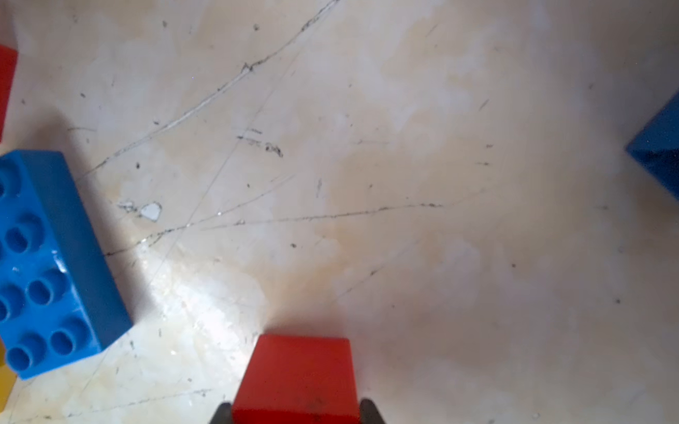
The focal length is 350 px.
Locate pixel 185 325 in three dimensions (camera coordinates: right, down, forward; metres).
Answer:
(-0.056, 0.038, 0.118)

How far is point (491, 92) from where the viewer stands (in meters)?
0.118

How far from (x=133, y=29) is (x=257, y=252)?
0.262 feet

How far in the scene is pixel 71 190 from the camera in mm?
107

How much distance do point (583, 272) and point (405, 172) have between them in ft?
0.213

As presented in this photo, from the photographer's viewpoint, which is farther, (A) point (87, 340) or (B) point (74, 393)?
(B) point (74, 393)

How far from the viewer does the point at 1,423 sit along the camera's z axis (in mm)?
117

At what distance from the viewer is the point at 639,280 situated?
127 millimetres

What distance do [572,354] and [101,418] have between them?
17.2 cm

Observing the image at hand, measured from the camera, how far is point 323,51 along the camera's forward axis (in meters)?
0.113

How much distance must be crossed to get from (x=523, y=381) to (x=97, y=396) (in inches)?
6.14

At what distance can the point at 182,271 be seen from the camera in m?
0.116

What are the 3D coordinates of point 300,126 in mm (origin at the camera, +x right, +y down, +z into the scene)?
(-13, -26, 114)

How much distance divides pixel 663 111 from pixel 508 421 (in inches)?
4.04

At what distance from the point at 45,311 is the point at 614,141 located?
18.3 cm

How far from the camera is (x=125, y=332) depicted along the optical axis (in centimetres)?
11.1

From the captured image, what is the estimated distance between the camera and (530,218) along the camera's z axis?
0.402 feet

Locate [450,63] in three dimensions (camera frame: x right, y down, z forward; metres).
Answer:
(0.033, -0.042, 0.116)

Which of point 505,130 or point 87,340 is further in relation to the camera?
point 505,130

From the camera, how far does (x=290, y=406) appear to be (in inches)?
3.22

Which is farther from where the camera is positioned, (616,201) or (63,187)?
(616,201)
